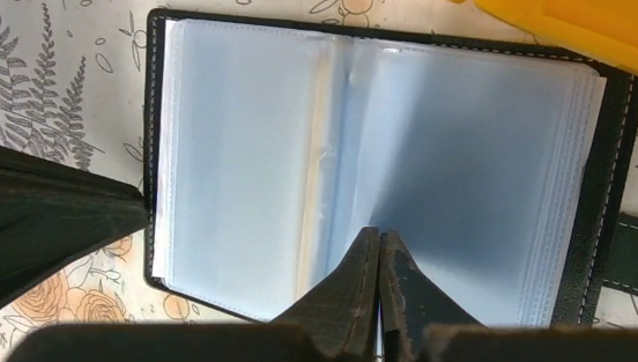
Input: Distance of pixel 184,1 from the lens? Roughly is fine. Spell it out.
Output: eighteen centimetres
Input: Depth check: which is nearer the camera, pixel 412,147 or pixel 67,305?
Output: pixel 412,147
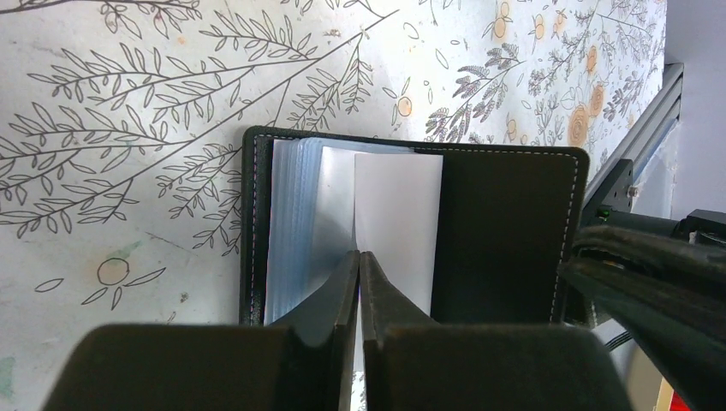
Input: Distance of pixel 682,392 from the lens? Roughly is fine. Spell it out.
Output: eleven centimetres
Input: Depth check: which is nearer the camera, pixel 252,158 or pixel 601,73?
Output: pixel 252,158
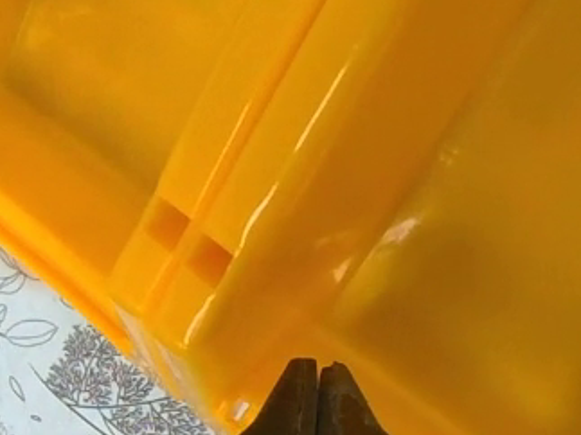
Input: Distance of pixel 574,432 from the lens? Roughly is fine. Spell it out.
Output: eighteen centimetres
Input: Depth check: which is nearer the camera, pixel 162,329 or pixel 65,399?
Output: pixel 162,329
